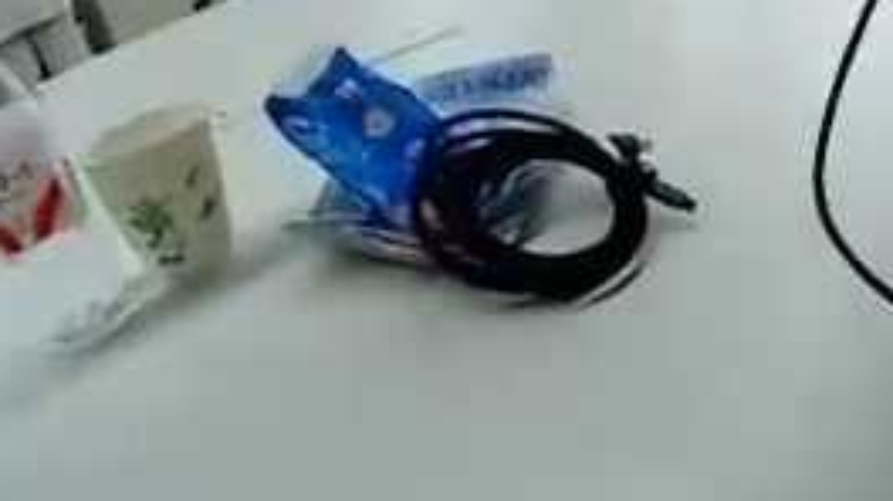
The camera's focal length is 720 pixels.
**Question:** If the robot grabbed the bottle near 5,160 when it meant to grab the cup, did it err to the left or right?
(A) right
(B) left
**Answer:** B

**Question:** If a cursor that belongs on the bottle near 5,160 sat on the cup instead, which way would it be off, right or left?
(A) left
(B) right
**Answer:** B

